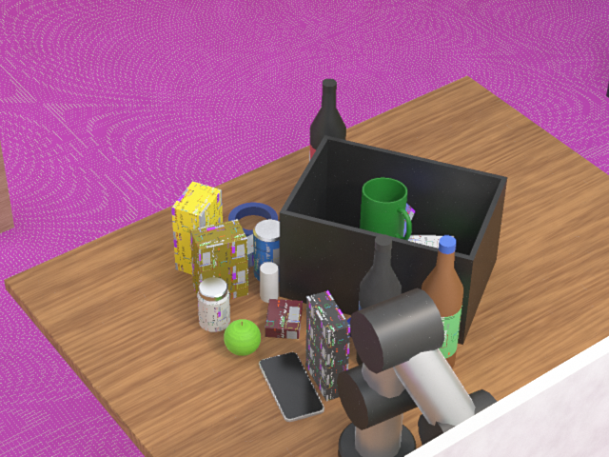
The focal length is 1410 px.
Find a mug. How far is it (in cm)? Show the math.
Location: (385, 208)
Edges: (362, 206), (404, 209)
Size in pixels = √((404 - 362)² + (209 - 206)²) = 42 px
Real size ≈ 8.2 cm
Distance from the camera = focal length × real size / size in pixels = 1410 × 8.2 / 42 = 275.3 cm
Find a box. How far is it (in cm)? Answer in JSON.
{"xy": [193, 216], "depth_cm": 276.2}
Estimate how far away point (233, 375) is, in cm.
266.0
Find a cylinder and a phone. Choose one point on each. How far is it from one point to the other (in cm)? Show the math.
Cylinder: pixel (268, 281), depth ≈ 277.3 cm
Phone: pixel (291, 387), depth ≈ 262.9 cm
Difference in the image plane ≈ 19.7 cm
Depth difference = 277.3 - 262.9 = 14.4 cm
Straight-line distance = √(difference in the image plane² + depth difference²) = √(19.7² + 14.4²) = 24.4 cm
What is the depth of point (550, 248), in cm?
294.4
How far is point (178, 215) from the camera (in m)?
2.78
